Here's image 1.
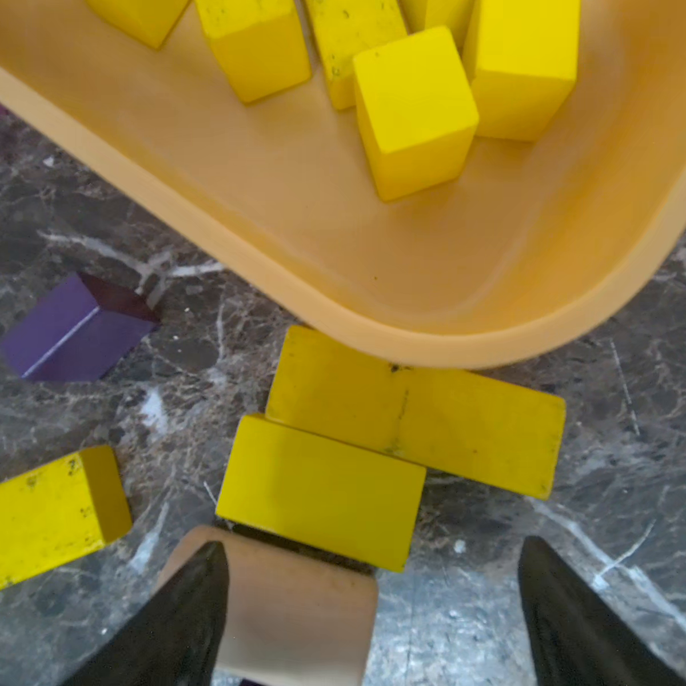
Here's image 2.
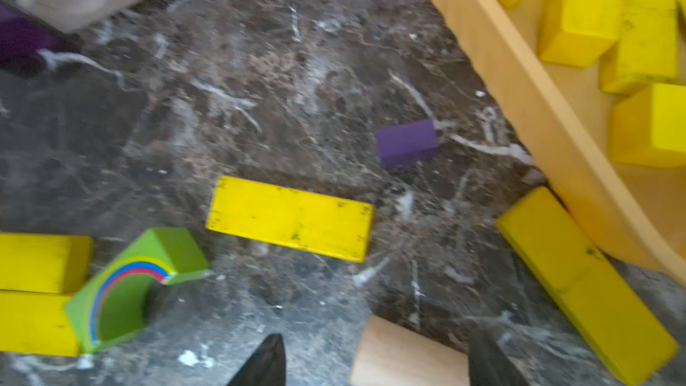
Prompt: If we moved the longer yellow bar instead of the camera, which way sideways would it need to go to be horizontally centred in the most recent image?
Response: right

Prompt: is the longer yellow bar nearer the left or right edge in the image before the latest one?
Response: right

